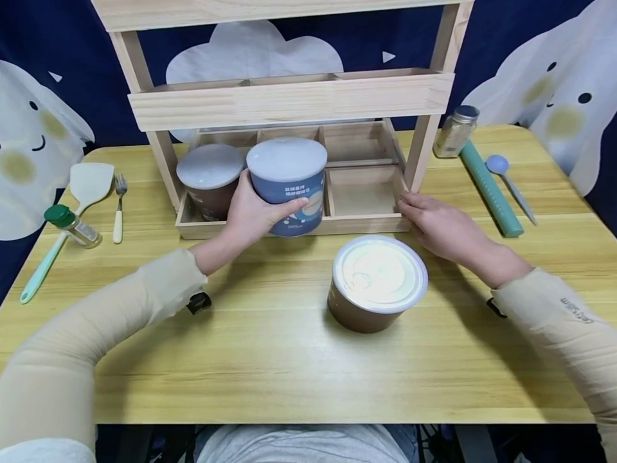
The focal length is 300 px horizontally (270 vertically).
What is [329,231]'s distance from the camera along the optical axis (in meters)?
0.523

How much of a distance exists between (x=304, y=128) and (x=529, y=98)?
0.482 metres

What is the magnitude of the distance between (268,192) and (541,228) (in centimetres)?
46.5

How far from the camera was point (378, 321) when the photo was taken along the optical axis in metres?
0.420

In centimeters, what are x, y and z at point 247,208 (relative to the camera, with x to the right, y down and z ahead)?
(-7.9, -3.3, 38.4)

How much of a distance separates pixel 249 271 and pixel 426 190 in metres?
0.367

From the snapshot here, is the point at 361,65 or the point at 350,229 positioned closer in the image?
the point at 350,229

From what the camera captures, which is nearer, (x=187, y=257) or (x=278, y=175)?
(x=187, y=257)

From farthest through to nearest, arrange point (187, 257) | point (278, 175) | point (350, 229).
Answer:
point (350, 229) → point (278, 175) → point (187, 257)

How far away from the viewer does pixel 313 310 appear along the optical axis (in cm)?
45.7

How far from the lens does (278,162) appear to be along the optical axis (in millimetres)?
383

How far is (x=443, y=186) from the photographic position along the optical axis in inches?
23.42

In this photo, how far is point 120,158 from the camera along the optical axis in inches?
26.37

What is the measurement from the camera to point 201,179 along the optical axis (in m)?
0.436

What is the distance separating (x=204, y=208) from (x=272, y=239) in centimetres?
12.9

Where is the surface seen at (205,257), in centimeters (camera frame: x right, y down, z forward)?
(-12.4, 3.4, 35.5)

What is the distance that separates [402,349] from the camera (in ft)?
1.392

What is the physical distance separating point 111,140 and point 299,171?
1.824 ft

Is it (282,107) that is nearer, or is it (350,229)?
(282,107)

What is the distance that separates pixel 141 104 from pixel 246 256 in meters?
0.290

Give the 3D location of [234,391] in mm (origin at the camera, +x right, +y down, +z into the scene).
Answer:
(-98, 235, 391)

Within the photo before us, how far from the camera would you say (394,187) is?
0.581m

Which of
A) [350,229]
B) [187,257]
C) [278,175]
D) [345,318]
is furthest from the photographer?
[350,229]
